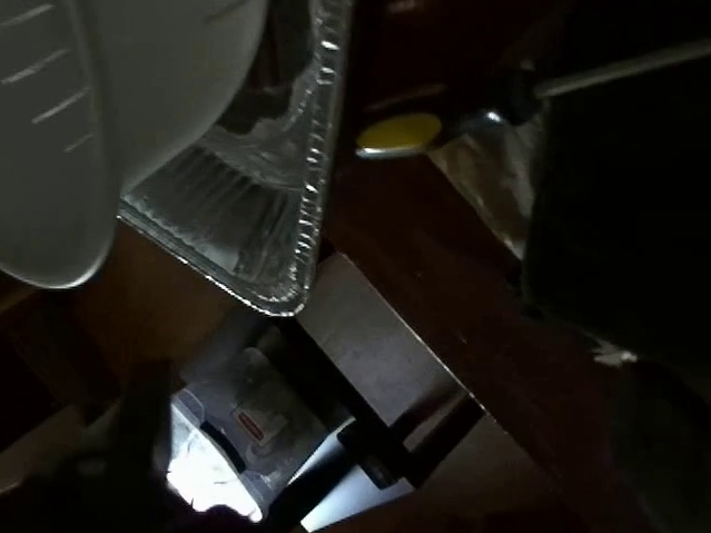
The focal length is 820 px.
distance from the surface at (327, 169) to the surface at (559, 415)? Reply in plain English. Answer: The surface at (559, 415) lies at a distance from the surface at (327, 169) of about 7.7 in.
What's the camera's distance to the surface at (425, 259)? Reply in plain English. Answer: Measured from the camera, the surface at (425, 259) is 17.8 in away.
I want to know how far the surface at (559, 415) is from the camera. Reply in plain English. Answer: Looking through the camera, the surface at (559, 415) is about 17.9 in away.
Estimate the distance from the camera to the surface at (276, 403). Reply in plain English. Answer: The surface at (276, 403) is at a depth of 70.4 in.
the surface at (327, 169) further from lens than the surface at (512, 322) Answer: nope
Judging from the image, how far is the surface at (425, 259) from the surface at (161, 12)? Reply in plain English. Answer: The 3D distance between the surface at (425, 259) and the surface at (161, 12) comes to 8.5 in.
